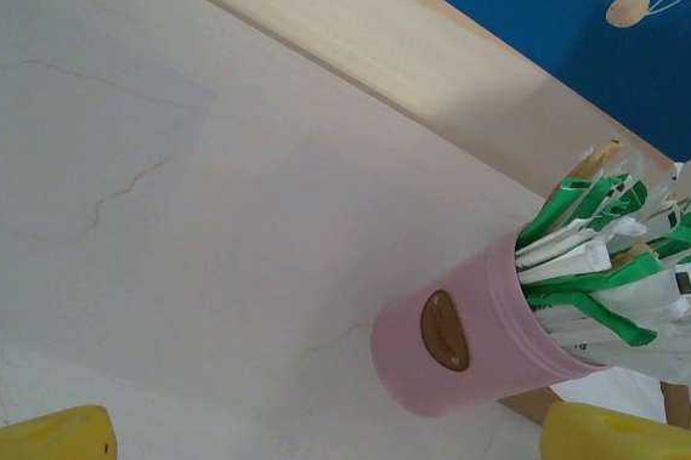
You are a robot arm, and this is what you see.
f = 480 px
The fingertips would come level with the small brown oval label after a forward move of 20.5 cm.
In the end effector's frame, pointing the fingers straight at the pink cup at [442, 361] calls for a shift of 8.3 cm right and 14.2 cm down.
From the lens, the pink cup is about 33.3 cm away.
